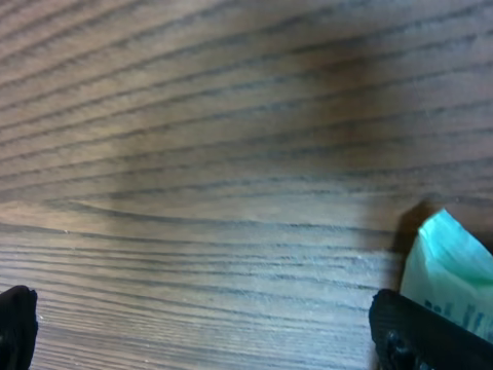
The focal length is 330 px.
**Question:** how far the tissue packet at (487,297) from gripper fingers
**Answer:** 7.3 centimetres

